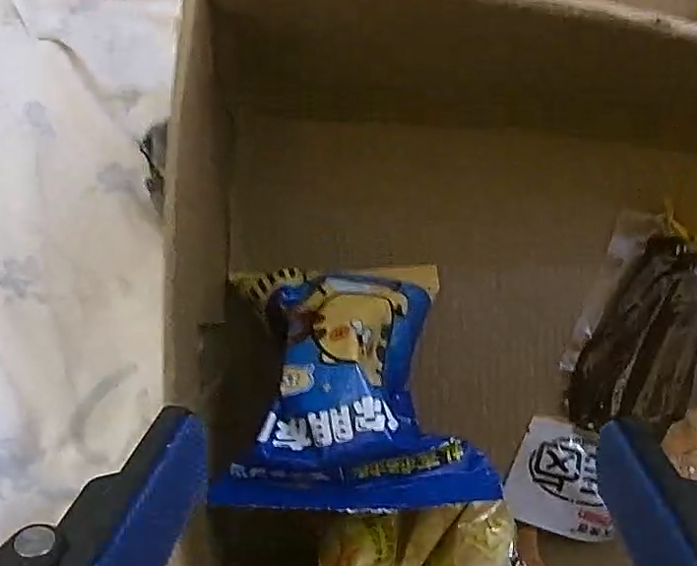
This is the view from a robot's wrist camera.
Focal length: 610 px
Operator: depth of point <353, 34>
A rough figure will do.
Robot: Point <353, 34> sits about 16 centimeters away.
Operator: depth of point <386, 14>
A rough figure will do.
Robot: Point <386, 14> sits about 15 centimeters away.
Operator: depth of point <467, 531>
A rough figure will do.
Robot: Point <467, 531> sits about 16 centimeters away.
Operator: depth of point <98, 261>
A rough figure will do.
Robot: Point <98, 261> sits about 26 centimeters away.
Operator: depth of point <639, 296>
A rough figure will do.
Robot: Point <639, 296> sits about 23 centimeters away.
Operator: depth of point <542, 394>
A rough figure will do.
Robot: Point <542, 394> sits about 24 centimeters away.
